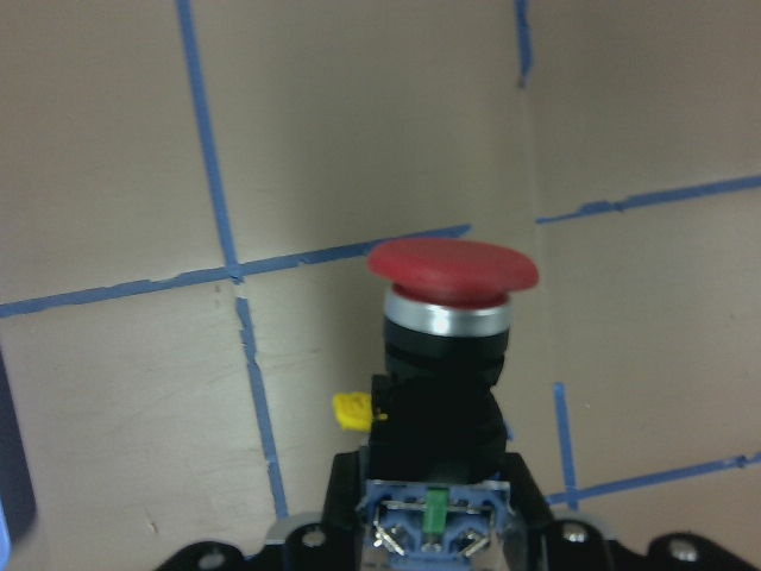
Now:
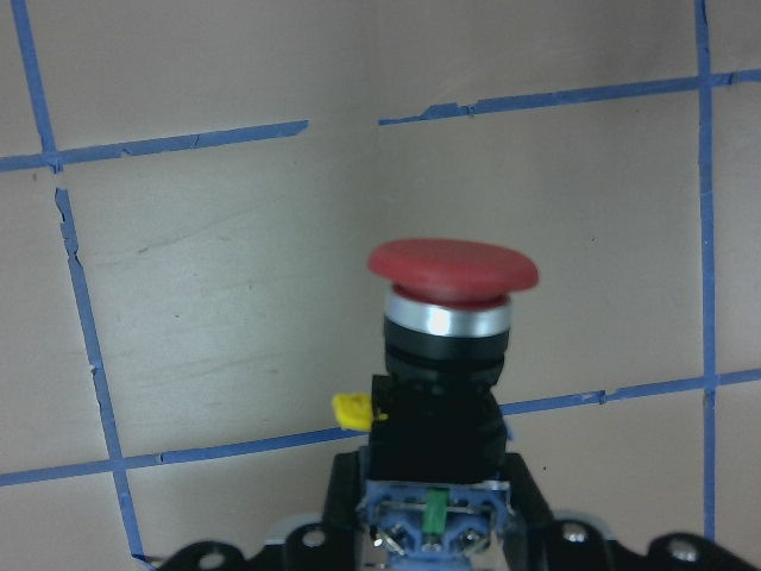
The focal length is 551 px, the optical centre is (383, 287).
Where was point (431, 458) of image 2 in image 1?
moved
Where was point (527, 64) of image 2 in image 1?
[671, 161]
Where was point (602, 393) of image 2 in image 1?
[742, 458]
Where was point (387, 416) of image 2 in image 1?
on the gripper
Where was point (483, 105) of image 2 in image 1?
[631, 200]
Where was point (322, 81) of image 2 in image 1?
[483, 186]
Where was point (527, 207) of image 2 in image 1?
[672, 291]
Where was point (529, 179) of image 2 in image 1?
[674, 265]
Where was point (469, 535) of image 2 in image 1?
moved
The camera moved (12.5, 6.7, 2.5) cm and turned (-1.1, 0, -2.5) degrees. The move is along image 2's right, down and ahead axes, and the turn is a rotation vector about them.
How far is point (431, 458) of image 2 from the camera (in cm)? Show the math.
Same point in image 1: it moved, so can't triangulate
Estimated depth ≈ 13.4 cm
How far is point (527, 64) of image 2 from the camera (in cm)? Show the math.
Same point in image 1: (671, 161)
Lens distortion: small
With the camera's turn undone = (671, 161) rotated by (1.1, 0, 2.5) degrees = (678, 163)
Shift in x = 678 − 527 = 151 px
Pixels from centre = 678 − 383 = 295 px
Depth = (focal length × move right − pixels from centre × move ahead) / shift = (551 × 12.5 − 295 × 2.5) / 151 = (6887.5 − 737.5) / 151 = 6150 / 151 = 40.7 cm
